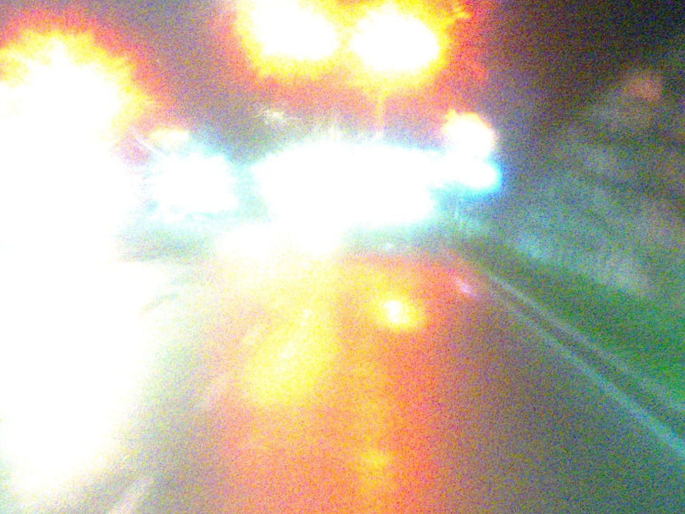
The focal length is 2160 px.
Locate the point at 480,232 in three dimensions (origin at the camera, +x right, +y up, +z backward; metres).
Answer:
(4.42, 0.79, -69.10)

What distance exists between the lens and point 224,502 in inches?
419

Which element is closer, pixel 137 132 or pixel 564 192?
pixel 564 192

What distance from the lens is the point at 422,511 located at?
406 inches

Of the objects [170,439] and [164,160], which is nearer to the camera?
[170,439]

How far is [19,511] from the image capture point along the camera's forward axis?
10394 millimetres

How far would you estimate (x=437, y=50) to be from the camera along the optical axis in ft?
226

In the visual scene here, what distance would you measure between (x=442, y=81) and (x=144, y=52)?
14.1 m

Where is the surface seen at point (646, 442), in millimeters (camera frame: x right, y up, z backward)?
(1925, -1169, -13633)

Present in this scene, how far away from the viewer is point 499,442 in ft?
43.0

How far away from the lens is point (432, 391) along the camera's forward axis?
1658cm

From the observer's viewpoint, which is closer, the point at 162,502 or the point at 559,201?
the point at 162,502

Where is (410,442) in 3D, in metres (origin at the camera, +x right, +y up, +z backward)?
(0.41, -1.13, -13.24)

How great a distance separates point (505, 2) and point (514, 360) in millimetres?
50307

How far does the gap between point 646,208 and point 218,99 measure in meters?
52.2

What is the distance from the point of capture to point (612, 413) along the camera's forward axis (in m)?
15.1

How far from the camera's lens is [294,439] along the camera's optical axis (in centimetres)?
1328

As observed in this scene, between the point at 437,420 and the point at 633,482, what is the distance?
3.07m

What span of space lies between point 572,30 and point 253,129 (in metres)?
14.8

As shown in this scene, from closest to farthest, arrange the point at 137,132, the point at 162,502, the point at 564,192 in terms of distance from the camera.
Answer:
the point at 162,502, the point at 564,192, the point at 137,132

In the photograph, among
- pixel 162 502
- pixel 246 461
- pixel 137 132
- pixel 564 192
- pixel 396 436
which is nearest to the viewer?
pixel 162 502

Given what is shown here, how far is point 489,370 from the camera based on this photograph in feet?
59.8

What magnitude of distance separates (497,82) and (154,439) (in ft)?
185
